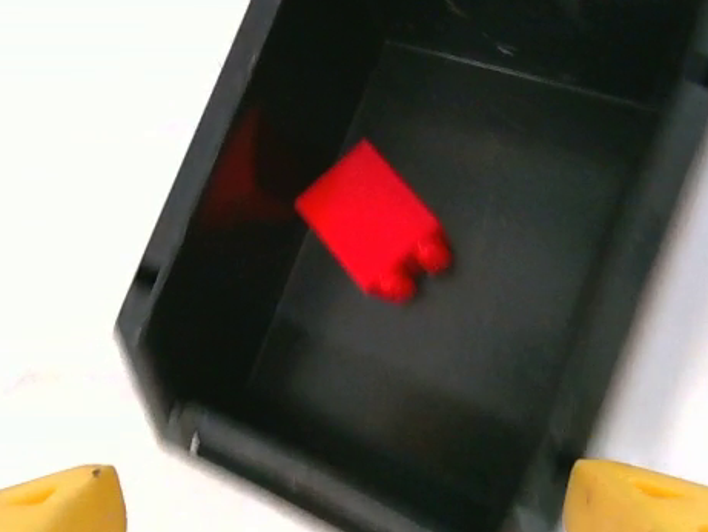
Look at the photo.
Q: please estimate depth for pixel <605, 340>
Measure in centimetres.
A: ~13.1 cm
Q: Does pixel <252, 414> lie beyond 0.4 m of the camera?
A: No
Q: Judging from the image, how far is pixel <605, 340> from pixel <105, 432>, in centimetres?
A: ~20.4 cm
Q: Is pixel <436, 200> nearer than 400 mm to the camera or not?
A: Yes
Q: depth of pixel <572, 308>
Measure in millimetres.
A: ~202 mm
